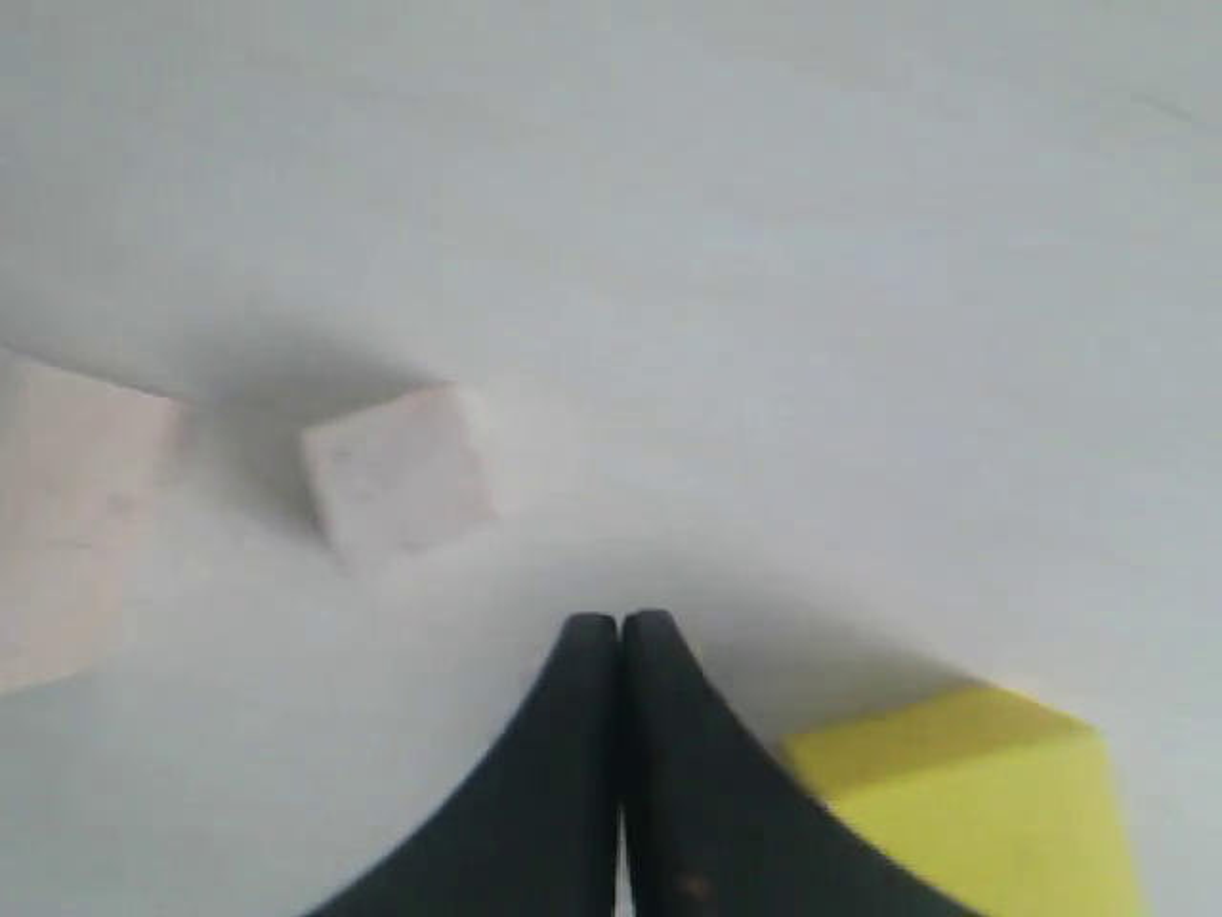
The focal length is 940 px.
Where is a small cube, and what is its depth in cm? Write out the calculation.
Location: (396, 476)
Opposite edges: (319, 507), (475, 452)
Size in the image = sqrt((475 - 319)^2 + (507 - 452)^2) = 165 px
Physical size ≈ 4.0 cm
Distance from the camera = focal length * physical size / size in the image = 940 * 4.0 / 165 = 22.8 cm
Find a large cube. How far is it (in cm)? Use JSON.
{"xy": [83, 440], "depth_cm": 22.7}
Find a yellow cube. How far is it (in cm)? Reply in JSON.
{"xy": [978, 788], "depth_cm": 20.3}
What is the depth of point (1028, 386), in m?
0.271
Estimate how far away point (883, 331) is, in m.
0.273
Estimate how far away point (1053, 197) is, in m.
0.277
